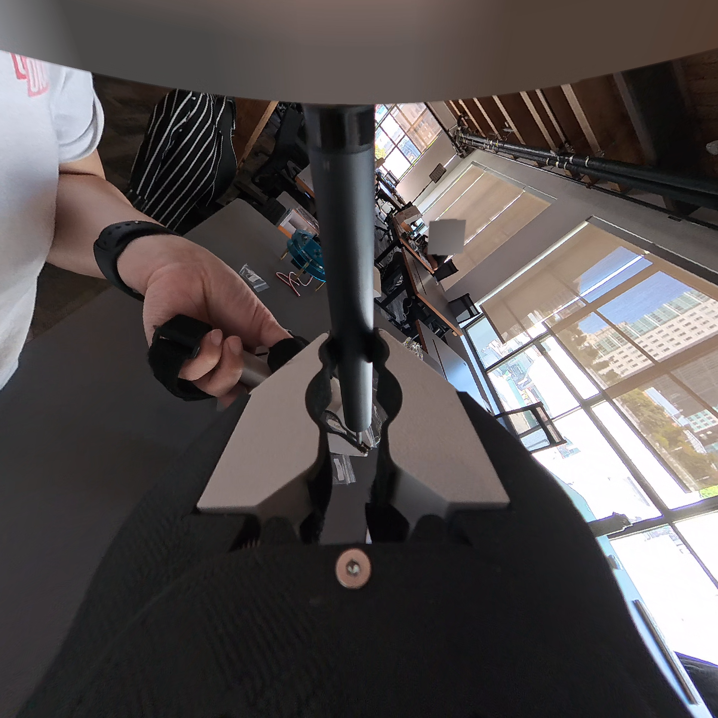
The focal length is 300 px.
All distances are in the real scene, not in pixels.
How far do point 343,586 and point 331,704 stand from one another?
13 millimetres

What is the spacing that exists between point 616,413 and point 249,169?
5.040m

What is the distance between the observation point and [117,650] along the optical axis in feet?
0.137

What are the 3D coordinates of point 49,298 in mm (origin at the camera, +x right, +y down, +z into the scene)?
(-1231, -238, 1196)

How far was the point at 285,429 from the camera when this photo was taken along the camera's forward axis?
0.082 m

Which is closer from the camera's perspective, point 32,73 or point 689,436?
point 32,73

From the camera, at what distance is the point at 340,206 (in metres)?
0.086

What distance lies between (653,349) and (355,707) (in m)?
4.433

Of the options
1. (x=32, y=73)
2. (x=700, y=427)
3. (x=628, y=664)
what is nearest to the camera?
(x=628, y=664)

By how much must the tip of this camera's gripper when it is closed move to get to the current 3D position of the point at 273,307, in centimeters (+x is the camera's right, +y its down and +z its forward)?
(-15.1, -7.9, 38.6)

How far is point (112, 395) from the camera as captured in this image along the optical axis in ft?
0.912

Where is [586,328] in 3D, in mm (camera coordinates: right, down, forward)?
(2903, -383, 3837)

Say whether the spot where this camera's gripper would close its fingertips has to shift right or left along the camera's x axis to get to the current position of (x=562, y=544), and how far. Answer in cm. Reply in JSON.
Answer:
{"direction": "right", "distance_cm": 4.0}

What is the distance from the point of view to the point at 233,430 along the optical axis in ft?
0.268

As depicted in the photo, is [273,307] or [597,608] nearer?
[597,608]

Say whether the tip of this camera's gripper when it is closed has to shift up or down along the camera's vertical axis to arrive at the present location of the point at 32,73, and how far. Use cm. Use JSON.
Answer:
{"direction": "up", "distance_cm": 15.1}

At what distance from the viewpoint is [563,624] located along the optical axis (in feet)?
0.144

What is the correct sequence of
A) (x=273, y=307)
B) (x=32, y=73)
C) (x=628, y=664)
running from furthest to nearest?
(x=273, y=307), (x=32, y=73), (x=628, y=664)

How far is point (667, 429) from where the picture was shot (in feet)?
9.167

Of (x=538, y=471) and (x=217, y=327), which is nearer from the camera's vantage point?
(x=538, y=471)

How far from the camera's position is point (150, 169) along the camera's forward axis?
1251 millimetres

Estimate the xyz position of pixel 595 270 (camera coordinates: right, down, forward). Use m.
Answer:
(3.166, -1.191, 4.039)

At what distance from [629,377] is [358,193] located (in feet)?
14.028

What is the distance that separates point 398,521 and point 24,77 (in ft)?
1.628

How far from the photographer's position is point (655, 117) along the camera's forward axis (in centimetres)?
280.3

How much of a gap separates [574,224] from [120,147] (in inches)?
219.20

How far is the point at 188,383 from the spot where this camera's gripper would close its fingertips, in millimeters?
138
